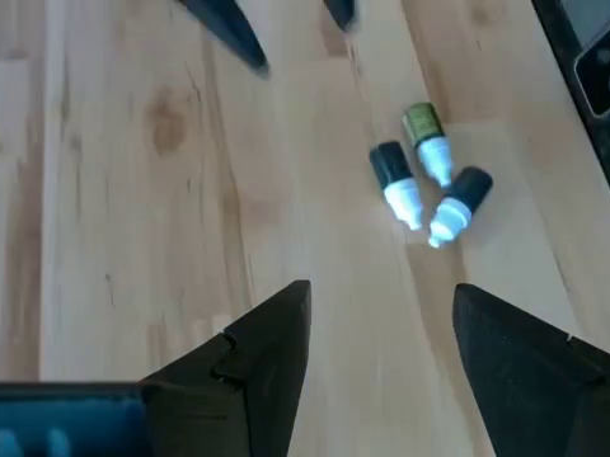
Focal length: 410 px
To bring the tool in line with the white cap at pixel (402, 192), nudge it right.
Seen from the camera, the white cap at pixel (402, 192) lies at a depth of 22 centimeters.
